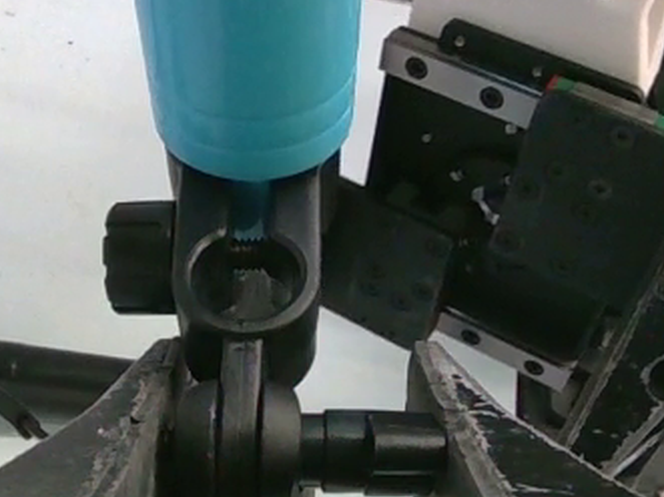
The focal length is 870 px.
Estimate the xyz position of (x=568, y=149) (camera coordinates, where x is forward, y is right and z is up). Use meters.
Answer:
(0.196, 0.053, 0.022)

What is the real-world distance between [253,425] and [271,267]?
0.026m

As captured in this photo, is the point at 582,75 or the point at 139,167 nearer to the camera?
the point at 582,75

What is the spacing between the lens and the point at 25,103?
564 millimetres

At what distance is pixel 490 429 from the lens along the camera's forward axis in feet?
0.333

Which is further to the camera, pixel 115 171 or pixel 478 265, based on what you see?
pixel 115 171

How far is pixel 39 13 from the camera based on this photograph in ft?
2.025

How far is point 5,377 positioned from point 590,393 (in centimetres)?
30.8

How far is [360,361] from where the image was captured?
48.4 cm

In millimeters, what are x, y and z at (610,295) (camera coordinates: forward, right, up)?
(211, 68, -11)

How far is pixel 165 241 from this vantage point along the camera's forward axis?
0.422 ft

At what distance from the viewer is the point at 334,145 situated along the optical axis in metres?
0.133

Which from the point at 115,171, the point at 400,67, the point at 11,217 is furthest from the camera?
the point at 115,171

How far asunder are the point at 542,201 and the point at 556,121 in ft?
0.070

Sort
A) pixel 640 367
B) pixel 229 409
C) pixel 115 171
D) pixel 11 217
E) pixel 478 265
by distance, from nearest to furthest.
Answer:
1. pixel 229 409
2. pixel 640 367
3. pixel 478 265
4. pixel 11 217
5. pixel 115 171

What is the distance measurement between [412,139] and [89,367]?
0.839ft

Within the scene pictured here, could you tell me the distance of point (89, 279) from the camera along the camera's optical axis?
48.9cm

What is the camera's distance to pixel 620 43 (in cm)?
19.0

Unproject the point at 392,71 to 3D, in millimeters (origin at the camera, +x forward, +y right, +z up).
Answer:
(215, 15, 44)

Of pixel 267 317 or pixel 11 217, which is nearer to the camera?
pixel 267 317

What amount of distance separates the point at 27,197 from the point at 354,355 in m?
0.219

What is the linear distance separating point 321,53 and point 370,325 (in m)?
0.149

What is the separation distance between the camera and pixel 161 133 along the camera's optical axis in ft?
0.426
